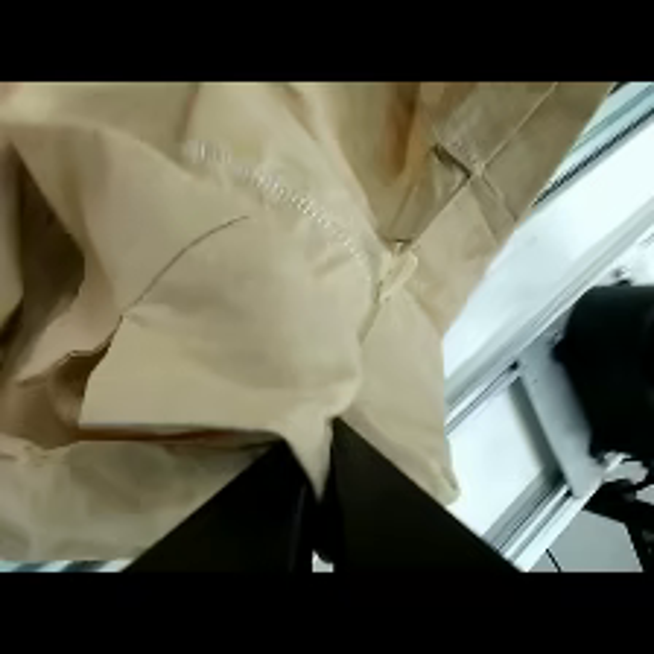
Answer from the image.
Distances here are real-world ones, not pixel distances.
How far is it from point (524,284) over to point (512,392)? ~3.4 inches
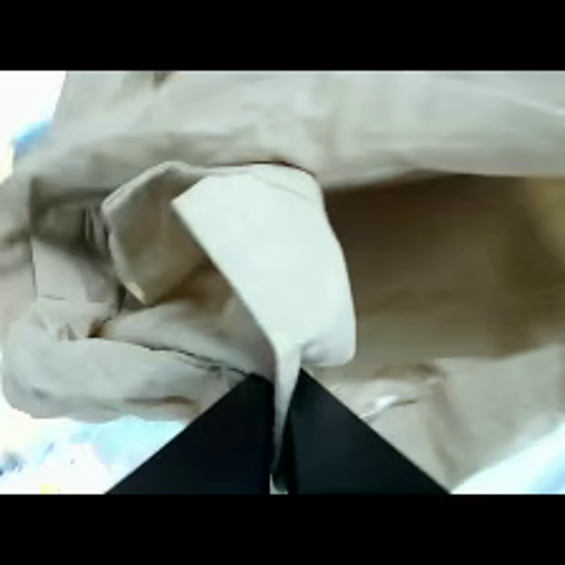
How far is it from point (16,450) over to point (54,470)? ~1.0 inches
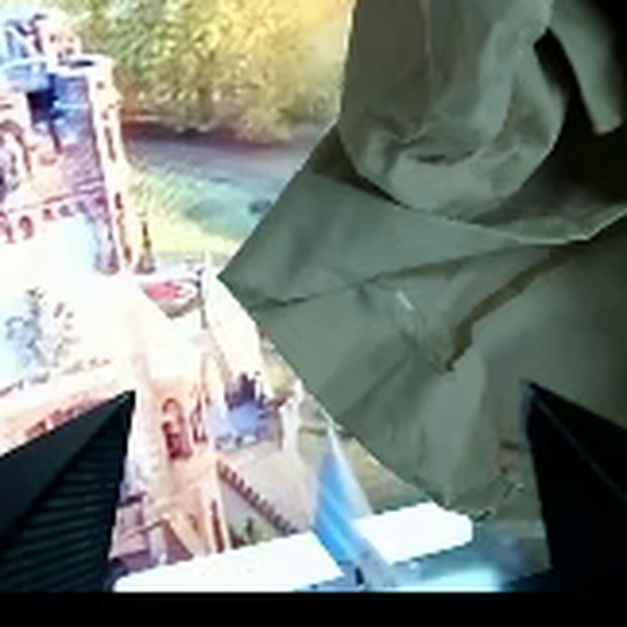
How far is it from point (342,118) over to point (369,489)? ~5.1 inches
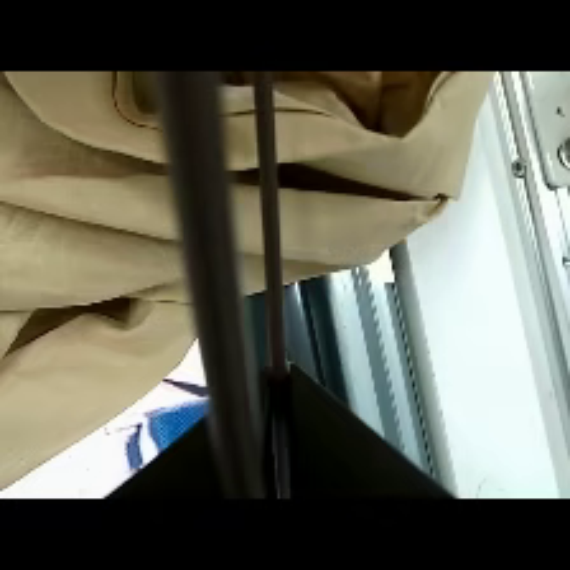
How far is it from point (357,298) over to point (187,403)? ~3.6 inches
